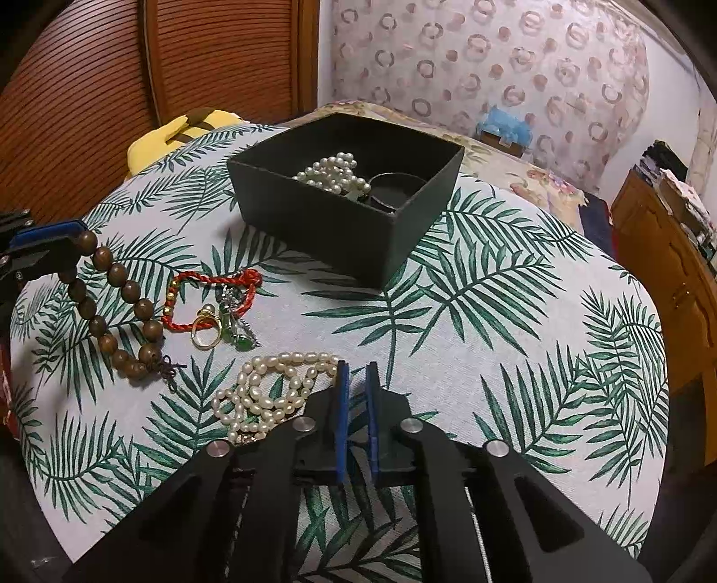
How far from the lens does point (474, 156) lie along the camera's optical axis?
0.95m

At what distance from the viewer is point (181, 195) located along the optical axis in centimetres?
23.2

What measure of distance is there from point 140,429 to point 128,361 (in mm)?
40

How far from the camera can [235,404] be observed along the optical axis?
0.12 meters

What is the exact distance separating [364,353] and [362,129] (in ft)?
0.64

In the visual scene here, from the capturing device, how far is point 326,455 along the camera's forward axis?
7.0 cm

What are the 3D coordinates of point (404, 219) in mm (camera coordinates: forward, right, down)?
(131, 24, -41)

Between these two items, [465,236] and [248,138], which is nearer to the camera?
[465,236]

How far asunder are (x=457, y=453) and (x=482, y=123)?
81.44 inches

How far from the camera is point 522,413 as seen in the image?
4.81 inches

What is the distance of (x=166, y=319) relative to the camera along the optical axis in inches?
5.65

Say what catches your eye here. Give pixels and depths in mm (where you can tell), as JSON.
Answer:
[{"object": "small green pendant", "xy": [240, 339], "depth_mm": 137}, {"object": "open black box", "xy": [350, 211], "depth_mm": 130}, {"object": "red cord bracelet", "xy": [211, 292]}, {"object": "gold ring", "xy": [207, 334]}, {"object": "dark bangle", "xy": [397, 184]}]

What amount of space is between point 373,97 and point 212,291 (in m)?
2.20

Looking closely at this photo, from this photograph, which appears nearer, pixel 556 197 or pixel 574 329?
pixel 574 329

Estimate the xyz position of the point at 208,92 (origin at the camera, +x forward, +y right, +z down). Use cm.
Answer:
(65.8, -52.8, -74.8)

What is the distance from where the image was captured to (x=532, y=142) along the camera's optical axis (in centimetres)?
137.5

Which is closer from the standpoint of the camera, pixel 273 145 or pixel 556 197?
pixel 273 145

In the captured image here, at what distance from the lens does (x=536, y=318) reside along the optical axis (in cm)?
15.8
